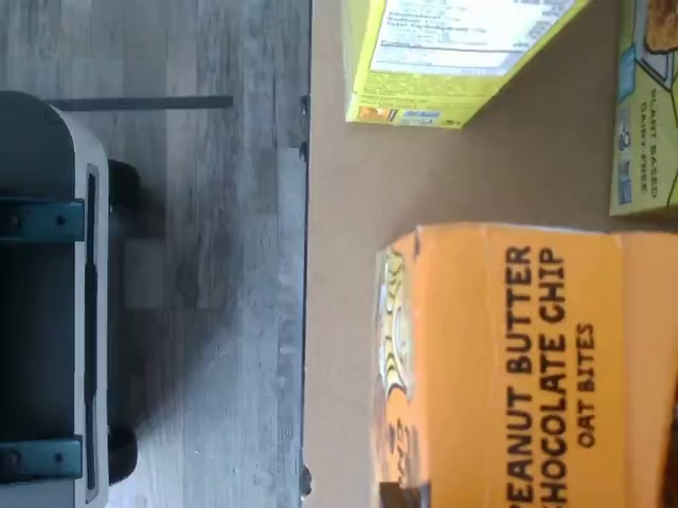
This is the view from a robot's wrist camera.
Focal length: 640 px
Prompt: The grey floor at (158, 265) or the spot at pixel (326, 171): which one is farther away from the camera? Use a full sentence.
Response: From the camera's viewpoint, the farther of the grey floor at (158, 265) and the spot at pixel (326, 171) is the grey floor at (158, 265).

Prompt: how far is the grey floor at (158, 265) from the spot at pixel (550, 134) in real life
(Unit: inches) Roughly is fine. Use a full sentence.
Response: The actual distance between the spot at pixel (550, 134) and the grey floor at (158, 265) is close to 32 inches.

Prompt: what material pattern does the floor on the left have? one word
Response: Wood

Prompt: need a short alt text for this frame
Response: An orange box of peanut butter chocolate chip oat bites above a brown surface, with yellow boxes nearby and a grey floor to the left.

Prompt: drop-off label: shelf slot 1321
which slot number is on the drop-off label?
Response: The drop-off label says slot 1321.

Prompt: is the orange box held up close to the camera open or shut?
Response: looks shut

